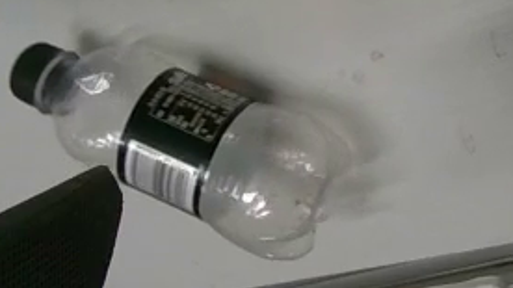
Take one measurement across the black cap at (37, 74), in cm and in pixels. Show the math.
Physical size ≈ 2.7 cm
Edge pixels: (24, 100), (53, 46)
Apparent size = √((53 - 24)² + (100 - 46)²) = 61 px
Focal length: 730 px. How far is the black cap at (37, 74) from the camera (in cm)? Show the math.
Distance = focal length · physical size / apparent size = 730 · 2.7 / 61 = 32.3 cm
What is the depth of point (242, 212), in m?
0.295
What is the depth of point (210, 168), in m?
0.292
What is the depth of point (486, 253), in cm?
33.8
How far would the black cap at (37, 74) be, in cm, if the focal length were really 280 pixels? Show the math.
Distance = focal length · physical size / apparent size = 280 · 2.7 / 61 = 12.4 cm
